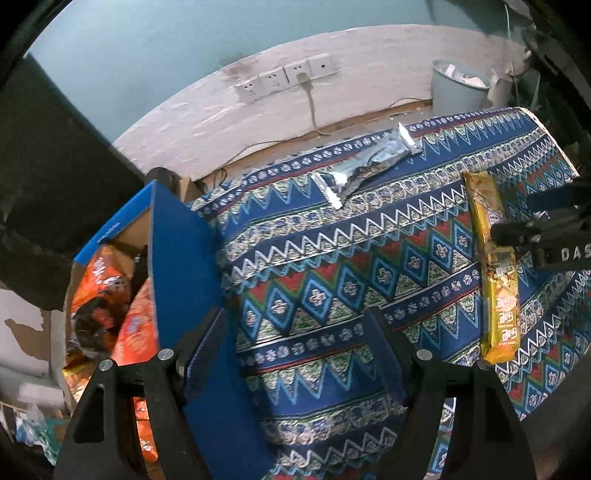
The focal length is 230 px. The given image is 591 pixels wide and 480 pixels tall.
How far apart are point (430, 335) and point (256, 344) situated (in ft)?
0.551

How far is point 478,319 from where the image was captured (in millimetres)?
164

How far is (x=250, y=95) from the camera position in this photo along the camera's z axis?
62.4cm

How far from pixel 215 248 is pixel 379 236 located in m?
0.197

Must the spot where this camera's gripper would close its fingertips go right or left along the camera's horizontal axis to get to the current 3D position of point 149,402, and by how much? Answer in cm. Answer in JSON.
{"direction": "left", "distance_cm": 4.2}

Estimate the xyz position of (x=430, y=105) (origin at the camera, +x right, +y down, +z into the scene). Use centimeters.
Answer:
(62.6, -65.8, 74.3)

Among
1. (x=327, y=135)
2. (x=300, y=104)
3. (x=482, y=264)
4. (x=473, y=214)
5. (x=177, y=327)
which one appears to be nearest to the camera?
(x=177, y=327)

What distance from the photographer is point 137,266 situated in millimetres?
222

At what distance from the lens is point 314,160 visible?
10.60 inches

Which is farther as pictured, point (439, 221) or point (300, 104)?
point (300, 104)

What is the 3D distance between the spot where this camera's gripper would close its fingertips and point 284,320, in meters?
0.077

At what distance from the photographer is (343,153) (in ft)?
0.868

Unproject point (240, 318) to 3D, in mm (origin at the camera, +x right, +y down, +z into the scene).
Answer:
(-56, 72, 224)

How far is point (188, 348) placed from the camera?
0.074 m

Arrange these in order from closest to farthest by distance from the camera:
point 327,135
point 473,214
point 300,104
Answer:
point 473,214
point 300,104
point 327,135

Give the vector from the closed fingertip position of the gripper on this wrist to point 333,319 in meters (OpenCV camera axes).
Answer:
(0.036, 0.030, 0.068)

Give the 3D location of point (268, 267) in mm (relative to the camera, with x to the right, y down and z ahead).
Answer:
(-25, 19, 225)

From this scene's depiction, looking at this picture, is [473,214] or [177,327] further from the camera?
[473,214]

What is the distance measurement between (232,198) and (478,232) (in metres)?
0.307

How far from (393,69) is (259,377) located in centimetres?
98.1

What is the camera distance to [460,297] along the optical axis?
0.594 ft

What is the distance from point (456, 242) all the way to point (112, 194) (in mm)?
903

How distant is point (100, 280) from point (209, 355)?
0.198 metres

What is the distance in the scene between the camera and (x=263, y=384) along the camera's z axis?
0.612 ft

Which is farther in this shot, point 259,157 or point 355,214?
point 259,157

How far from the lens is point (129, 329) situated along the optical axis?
125mm

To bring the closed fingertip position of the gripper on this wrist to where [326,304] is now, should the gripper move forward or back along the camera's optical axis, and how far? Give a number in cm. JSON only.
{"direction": "forward", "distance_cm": 7.4}
